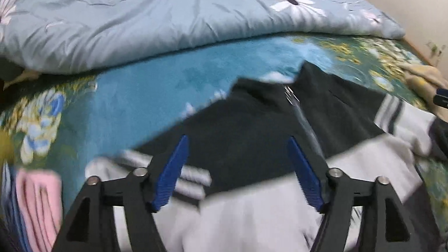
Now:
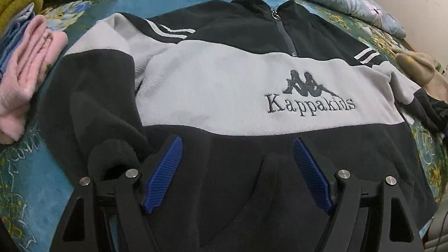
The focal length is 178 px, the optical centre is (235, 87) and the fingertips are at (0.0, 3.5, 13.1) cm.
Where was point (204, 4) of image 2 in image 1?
[205, 110]
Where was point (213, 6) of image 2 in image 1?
[218, 112]
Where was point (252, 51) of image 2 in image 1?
[277, 175]
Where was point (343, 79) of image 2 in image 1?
[369, 168]
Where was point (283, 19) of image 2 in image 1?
[301, 102]
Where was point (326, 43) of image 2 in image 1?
[347, 115]
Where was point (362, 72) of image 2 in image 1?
[385, 143]
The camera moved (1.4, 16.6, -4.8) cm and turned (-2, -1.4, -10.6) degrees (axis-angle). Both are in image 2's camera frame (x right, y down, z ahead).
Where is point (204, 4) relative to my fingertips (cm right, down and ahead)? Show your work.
Match in image 1: (205, 110)
Lens distortion: too large to triangulate
Depth ~ 29.6 cm
Right of the camera ~ -5.8 cm
Down from the camera ~ -15.1 cm
Offset = (right, down, depth) - fingertips = (-5.8, -15.1, 29.6) - (0.0, 3.5, 13.1) = (-5.8, -18.6, 16.5) cm
Between the fingers? no
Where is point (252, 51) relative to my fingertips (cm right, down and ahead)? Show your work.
Match in image 1: (277, 175)
Lens distortion: too large to triangulate
Depth ~ 24.0 cm
Right of the camera = (x - centre x) * depth / focal length = (252 - 235) * 24.0 / 178 = 2.3 cm
Down from the camera = (y - centre y) * depth / focal length = (51 - 87) * 24.0 / 178 = -4.9 cm
Offset = (right, down, depth) - fingertips = (2.3, -4.9, 24.0) - (0.0, 3.5, 13.1) = (2.3, -8.4, 10.9) cm
Between the fingers? no
